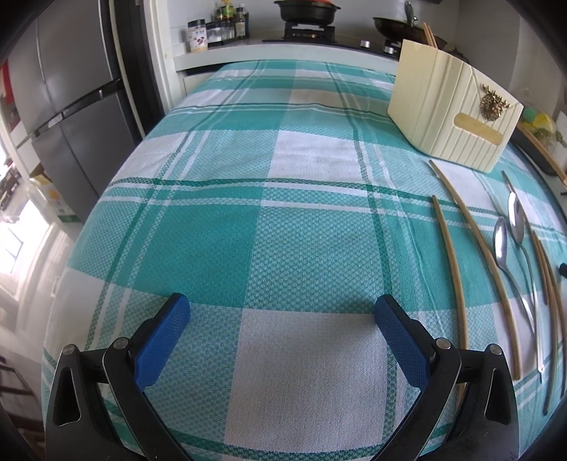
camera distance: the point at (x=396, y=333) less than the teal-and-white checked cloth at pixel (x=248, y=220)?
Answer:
yes
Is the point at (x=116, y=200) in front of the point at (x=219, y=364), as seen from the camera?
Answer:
no
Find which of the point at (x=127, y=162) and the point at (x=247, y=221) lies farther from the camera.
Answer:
the point at (x=127, y=162)
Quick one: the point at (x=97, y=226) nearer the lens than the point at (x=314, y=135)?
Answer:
yes
